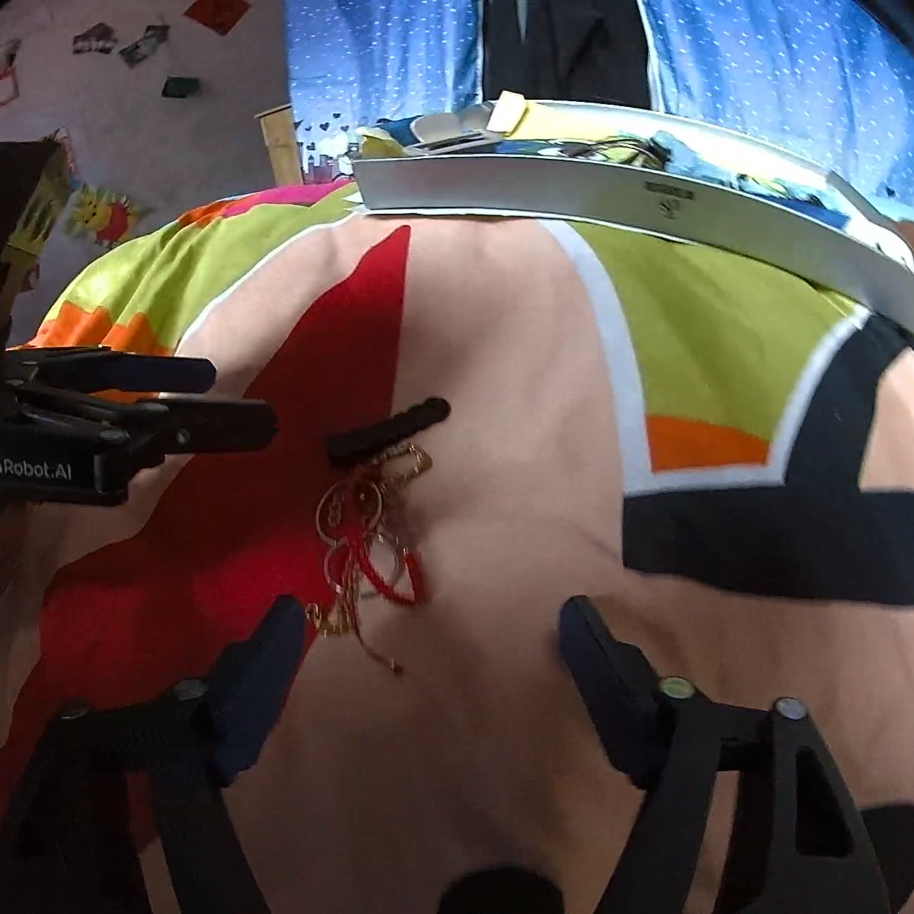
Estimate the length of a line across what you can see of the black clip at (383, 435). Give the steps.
True span ≈ 5.7 cm
Opposite edges: (328, 457), (450, 410)
Span in pixels = √((450 - 328)² + (457 - 410)²) = 131 px
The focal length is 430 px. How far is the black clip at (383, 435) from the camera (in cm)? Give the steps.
Distance = focal length · true span / span in pixels = 430 · 5.7 / 131 = 18.7 cm
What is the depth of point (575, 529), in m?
0.15
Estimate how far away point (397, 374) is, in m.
0.20
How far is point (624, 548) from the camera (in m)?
0.14
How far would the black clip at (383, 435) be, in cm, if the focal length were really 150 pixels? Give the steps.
Distance = focal length · true span / span in pixels = 150 · 5.7 / 131 = 6.5 cm
